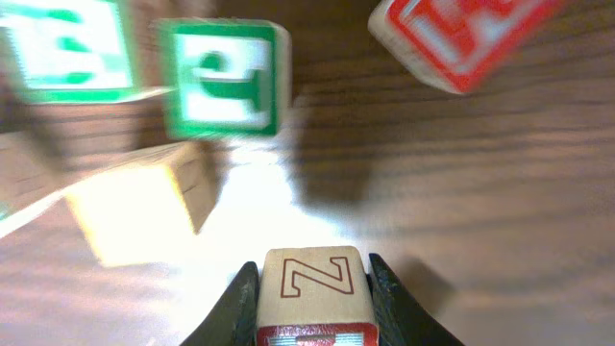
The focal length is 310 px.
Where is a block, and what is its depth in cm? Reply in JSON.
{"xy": [314, 311], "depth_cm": 7.5}
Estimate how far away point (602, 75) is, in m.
0.106
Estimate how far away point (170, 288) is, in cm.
15.0
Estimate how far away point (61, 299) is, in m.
0.156
